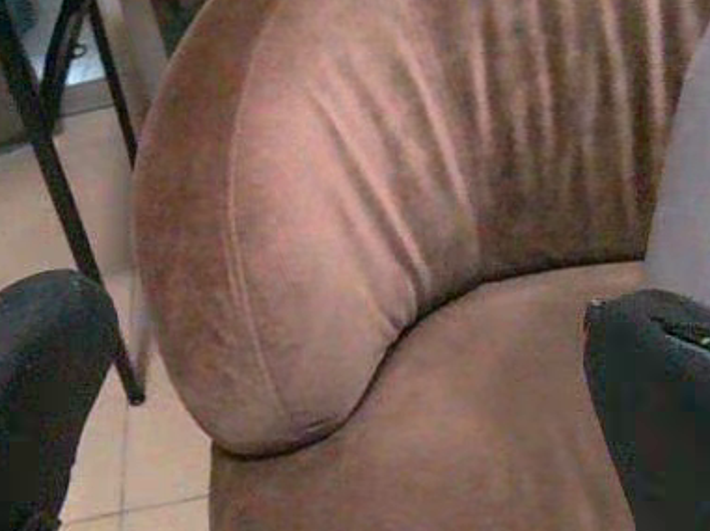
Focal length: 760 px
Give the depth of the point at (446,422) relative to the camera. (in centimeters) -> That's 60.2 centimeters.
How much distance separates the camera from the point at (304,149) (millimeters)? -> I'd estimate 556 millimeters.
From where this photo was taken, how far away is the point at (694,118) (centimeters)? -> Looks like 50.8 centimeters.
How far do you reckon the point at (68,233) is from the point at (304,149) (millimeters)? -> roughly 506 millimeters
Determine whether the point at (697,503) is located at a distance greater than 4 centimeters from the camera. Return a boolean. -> True
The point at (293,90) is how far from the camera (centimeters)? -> Approximately 55.9 centimeters.
